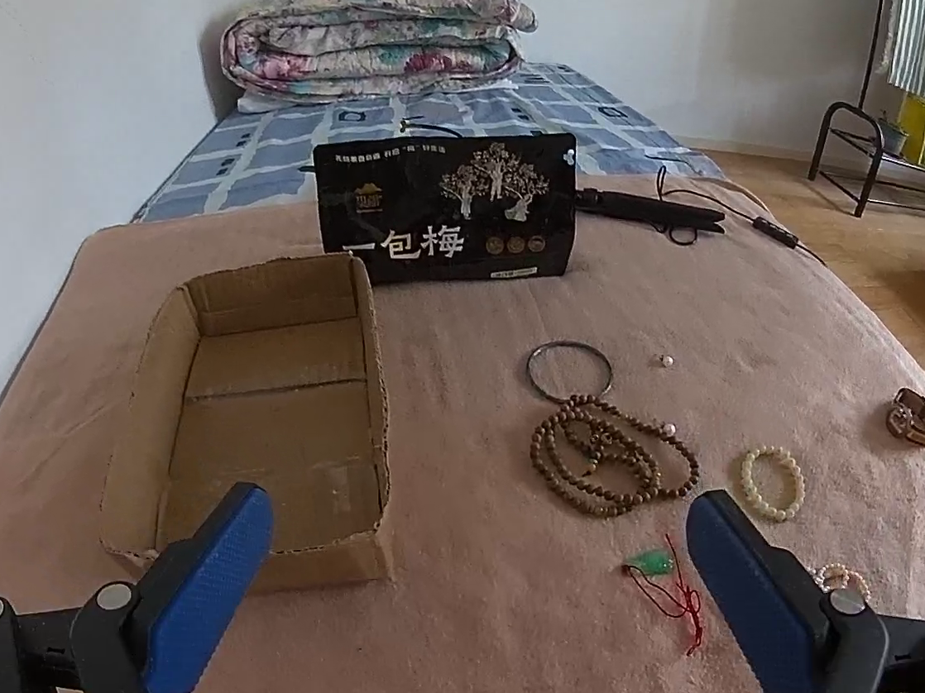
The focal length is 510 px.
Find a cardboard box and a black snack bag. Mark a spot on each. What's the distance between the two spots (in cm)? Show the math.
Cardboard box: at (258, 382), depth ~ 37.7 cm
Black snack bag: at (424, 207), depth ~ 44.7 cm
Gap across the image ~ 19.8 cm
Depth gap = 44.7 - 37.7 = 7.0 cm
Straight-line distance = sqrt(gap across the image**2 + depth gap**2) = sqrt(19.8**2 + 7.0**2) = 21.0 cm
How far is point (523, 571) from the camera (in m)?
0.275
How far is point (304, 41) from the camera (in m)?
0.969
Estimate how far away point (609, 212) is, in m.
0.604
